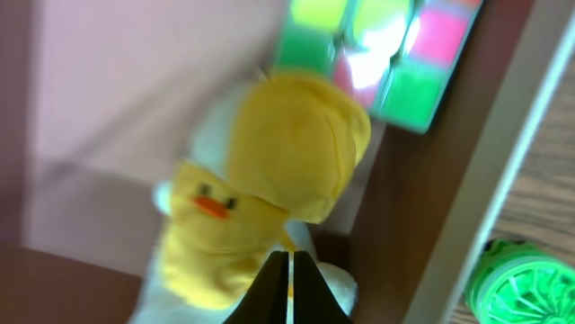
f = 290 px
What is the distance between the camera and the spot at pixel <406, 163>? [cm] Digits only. 11.5
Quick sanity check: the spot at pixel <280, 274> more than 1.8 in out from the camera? yep
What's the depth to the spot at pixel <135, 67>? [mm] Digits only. 150
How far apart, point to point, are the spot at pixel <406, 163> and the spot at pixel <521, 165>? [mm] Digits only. 86
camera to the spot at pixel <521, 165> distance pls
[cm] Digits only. 15.2
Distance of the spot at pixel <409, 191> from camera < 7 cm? nope
